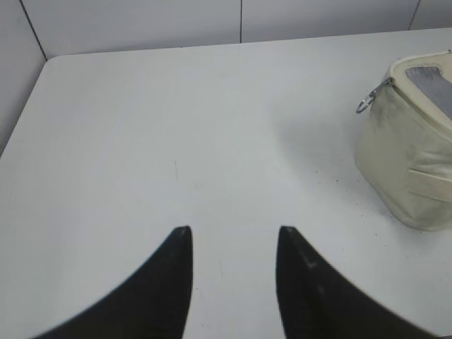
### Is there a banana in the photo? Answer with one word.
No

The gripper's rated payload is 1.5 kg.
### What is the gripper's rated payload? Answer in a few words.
1.5 kg

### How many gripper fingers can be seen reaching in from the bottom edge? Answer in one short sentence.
There are two gripper fingers.

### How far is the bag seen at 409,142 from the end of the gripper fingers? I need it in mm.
293

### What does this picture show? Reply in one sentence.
A beige fabric pouch-like item with a small metal loop or pull sits at the right side of a mostly bare white surface, with two dark gripper fingers at the bottom.

